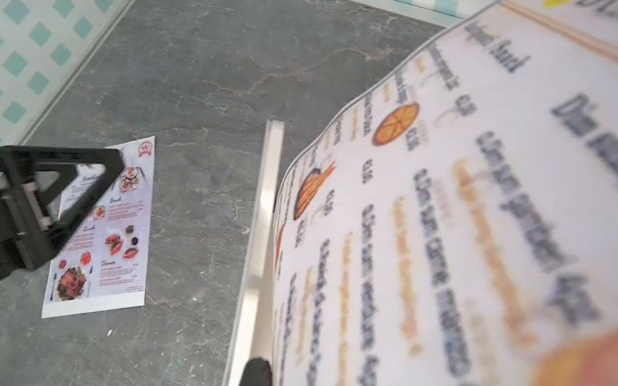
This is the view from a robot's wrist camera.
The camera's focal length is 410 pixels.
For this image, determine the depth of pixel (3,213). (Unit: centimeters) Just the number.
21.2
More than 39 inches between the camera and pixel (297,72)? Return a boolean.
false
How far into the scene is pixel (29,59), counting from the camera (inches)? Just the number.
24.2
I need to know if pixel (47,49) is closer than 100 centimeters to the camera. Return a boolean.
true
